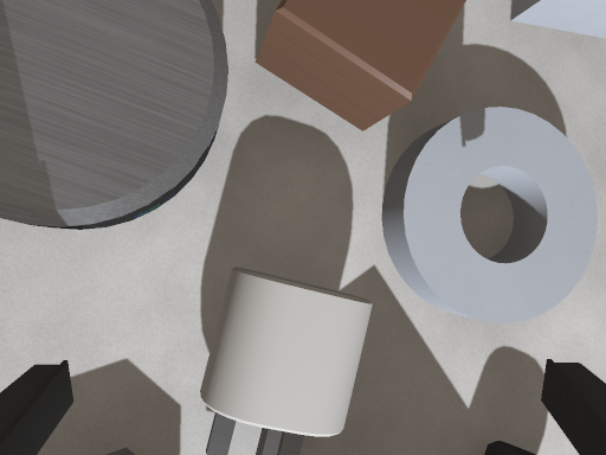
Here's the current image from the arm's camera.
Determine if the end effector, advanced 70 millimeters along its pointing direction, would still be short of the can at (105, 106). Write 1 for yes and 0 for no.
0
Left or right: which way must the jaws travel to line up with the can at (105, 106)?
left
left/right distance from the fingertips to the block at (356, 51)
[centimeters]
right 1.3 centimeters
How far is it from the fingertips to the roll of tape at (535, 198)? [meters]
0.109 meters
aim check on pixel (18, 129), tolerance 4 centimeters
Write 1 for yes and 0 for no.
0
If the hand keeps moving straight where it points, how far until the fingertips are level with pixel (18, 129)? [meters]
0.023 meters
